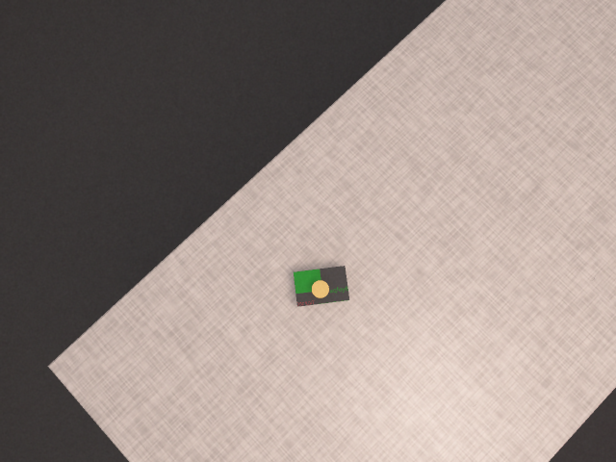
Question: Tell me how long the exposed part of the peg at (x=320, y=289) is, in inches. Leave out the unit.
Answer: 0.3

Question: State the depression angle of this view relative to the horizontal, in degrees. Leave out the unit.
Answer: 80

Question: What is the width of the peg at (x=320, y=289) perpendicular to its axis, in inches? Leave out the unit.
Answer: 0.8

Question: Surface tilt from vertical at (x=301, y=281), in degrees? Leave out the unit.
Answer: 90

